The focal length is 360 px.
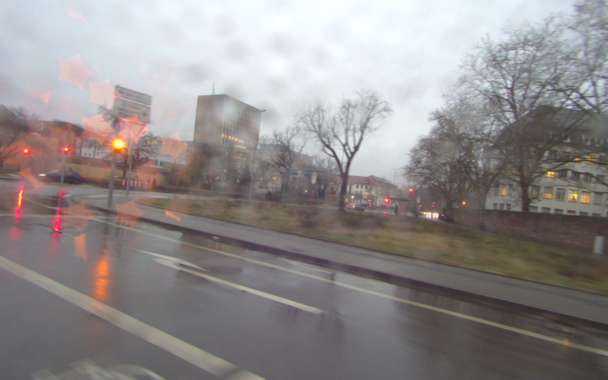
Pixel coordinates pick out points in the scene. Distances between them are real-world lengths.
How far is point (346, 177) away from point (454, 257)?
63.7 feet

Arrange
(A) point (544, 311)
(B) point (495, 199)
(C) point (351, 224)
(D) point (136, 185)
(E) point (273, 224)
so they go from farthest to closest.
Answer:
(B) point (495, 199)
(D) point (136, 185)
(C) point (351, 224)
(E) point (273, 224)
(A) point (544, 311)

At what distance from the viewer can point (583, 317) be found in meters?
6.53

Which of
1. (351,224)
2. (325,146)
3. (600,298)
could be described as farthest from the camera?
(325,146)

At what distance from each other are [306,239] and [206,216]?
5.46 m

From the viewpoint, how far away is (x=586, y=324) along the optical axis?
21.2 feet

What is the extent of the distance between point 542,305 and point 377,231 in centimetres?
850

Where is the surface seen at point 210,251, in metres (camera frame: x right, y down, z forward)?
(-2.36, 1.49, 8.89)

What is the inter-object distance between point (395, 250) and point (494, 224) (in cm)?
3118

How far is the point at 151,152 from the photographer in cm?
1707

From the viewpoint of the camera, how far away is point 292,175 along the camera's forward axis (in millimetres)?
78485

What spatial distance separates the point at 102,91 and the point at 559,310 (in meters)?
17.6

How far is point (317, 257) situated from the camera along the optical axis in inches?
375

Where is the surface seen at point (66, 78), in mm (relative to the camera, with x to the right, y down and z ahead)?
(-9937, -4464, 15044)

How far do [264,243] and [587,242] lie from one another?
82.2 ft

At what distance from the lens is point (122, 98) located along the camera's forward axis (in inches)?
633

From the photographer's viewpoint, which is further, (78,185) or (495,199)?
(495,199)

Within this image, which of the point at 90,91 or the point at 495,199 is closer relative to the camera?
the point at 90,91

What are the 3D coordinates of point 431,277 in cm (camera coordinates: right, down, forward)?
(305, 203, 851)

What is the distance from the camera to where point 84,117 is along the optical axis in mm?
15568

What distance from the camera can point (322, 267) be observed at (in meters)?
8.89

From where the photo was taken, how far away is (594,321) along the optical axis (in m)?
6.44

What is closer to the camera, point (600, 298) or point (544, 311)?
point (544, 311)
